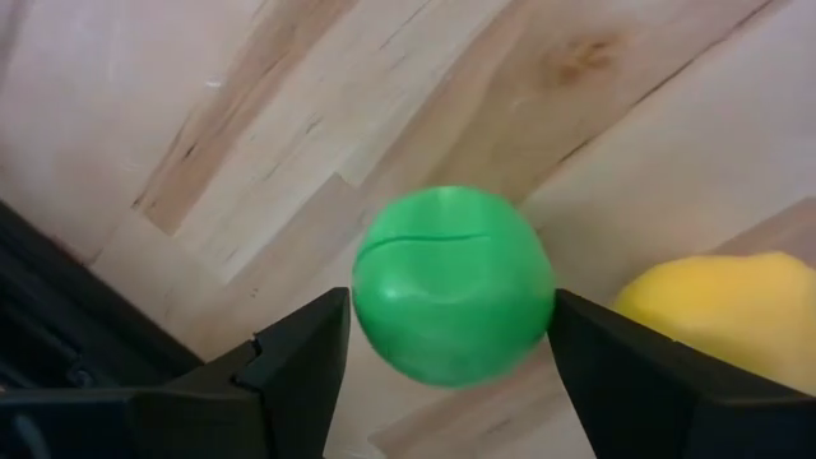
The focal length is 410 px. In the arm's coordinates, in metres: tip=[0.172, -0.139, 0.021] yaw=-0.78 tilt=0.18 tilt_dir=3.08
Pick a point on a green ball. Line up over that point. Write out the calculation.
Green ball: pixel (451, 283)
Going straight down, the gripper lands at: (449, 305)
Offset right in the image ~ 0.001 m
Offset up in the image ~ 0.018 m
Image right, in the arm's axes = (cos(yaw), sin(yaw)) = (cos(-0.78), sin(-0.78)) = (0.711, -0.703)
Image up, in the arm's axes = (-sin(yaw), cos(yaw)) = (0.703, 0.711)
Move = offset right * image right + offset up * image up = 0.001 * (0.711, -0.703) + 0.018 * (0.703, 0.711) = (0.013, 0.012) m
New position = tip + move = (0.172, -0.139) + (0.013, 0.012) = (0.185, -0.127) m
Distance to move = sqrt(0.013**2 + 0.012**2) = 0.018 m
Lined up before the move (within 0.02 m)? 0.018 < 0.02, so yes
